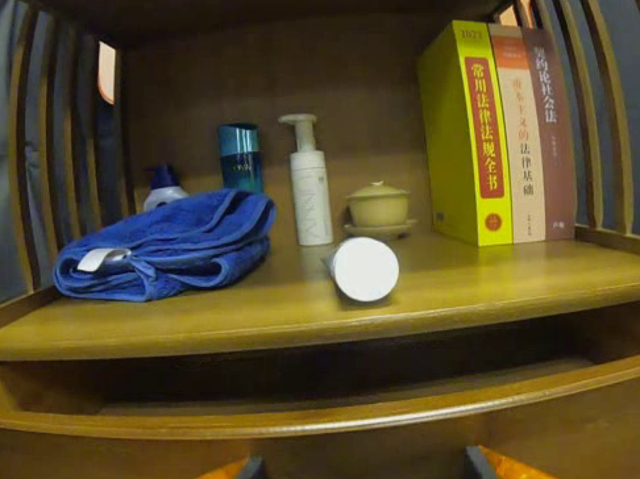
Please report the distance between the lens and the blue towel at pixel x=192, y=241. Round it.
13 inches.

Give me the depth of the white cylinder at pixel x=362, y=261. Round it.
10 inches.

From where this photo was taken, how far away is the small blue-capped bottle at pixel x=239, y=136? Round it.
19 inches.

